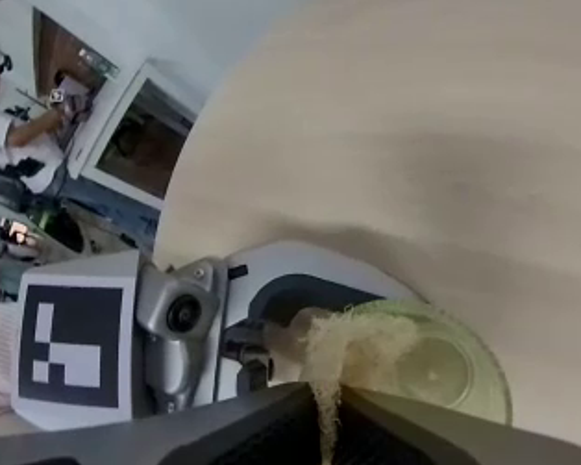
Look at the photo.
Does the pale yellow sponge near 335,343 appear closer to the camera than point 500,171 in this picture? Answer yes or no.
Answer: Yes.
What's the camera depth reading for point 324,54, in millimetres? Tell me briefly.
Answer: Somewhere near 337 mm.
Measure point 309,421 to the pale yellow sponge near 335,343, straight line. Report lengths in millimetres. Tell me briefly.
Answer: Best guess: 31 mm.
